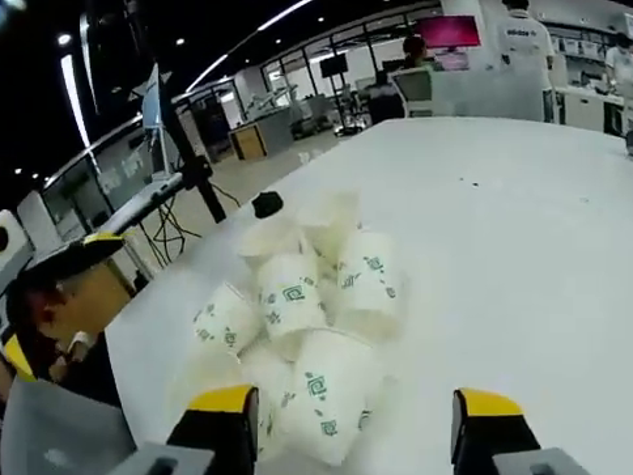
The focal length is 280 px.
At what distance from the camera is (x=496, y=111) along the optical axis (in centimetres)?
74.8

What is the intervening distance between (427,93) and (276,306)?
6.665 ft

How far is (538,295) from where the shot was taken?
201 mm

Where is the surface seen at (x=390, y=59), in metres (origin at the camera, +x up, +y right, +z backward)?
(3.337, 1.237, -4.210)

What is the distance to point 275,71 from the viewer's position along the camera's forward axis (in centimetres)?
501.8

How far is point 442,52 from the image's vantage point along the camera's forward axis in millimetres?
2170

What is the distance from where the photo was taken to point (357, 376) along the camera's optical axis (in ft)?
0.517

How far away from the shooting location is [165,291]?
1.530 feet

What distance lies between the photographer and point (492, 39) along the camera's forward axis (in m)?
2.787

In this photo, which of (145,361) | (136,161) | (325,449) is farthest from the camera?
(136,161)

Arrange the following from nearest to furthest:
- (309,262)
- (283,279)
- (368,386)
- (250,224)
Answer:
(368,386) < (283,279) < (309,262) < (250,224)

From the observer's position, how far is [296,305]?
9.04 inches

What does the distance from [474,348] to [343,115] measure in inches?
193.82

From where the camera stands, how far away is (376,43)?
4.193m

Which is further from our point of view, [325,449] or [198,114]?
[198,114]

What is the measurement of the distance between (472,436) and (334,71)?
4.539m

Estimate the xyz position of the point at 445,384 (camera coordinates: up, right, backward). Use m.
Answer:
(-0.114, 0.098, -0.176)

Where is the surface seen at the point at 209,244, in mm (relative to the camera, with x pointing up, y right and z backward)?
(-11, -231, -566)

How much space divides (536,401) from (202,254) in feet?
1.890

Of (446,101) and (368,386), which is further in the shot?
(446,101)

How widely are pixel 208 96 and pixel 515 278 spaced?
21.545ft

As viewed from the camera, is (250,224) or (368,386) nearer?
(368,386)

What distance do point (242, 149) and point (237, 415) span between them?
545.5 cm
